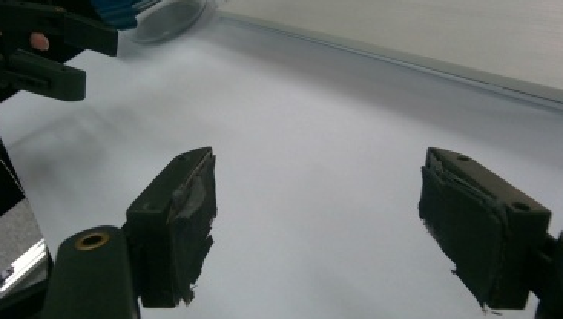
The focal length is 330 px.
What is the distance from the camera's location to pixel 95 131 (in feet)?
1.149

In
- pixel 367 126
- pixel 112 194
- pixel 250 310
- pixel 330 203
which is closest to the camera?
pixel 250 310

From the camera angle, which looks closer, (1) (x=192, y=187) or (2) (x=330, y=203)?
(1) (x=192, y=187)

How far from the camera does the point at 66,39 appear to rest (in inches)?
10.52

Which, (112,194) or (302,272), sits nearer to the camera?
(302,272)

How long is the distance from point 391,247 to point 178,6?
1.468 feet

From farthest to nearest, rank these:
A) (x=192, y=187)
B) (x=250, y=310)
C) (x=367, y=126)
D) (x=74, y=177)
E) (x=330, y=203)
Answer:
(x=74, y=177) > (x=367, y=126) > (x=330, y=203) > (x=250, y=310) > (x=192, y=187)

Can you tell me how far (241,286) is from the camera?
20.2cm

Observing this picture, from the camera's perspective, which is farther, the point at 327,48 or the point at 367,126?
the point at 327,48

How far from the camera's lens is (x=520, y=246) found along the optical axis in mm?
68

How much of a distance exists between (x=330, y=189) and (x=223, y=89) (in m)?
0.166

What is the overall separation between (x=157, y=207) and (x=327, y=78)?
243 millimetres

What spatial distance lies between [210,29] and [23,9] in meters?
0.201

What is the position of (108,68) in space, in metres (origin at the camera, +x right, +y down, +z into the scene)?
(-0.222, -0.117, 0.428)

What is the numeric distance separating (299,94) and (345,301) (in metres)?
0.174

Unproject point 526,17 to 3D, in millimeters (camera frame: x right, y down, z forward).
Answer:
(184, -106, 240)

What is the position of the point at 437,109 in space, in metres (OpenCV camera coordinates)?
(0.111, -0.036, 0.233)

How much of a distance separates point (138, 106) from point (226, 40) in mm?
123

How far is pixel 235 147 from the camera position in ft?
0.900

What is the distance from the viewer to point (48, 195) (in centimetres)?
31.0

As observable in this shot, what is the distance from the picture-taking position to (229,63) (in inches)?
13.94

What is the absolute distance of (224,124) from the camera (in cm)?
29.6

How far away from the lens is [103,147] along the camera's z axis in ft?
1.078
